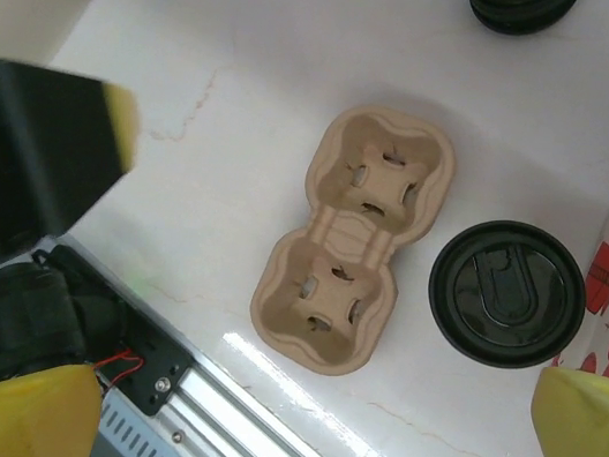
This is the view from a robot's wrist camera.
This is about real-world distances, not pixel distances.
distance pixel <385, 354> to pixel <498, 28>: 297 millimeters
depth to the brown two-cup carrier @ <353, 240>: 351 millimeters
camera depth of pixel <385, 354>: 388 millimeters
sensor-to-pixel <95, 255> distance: 476 millimeters
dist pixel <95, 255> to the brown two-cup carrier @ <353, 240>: 287 millimeters
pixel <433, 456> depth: 368 millimeters
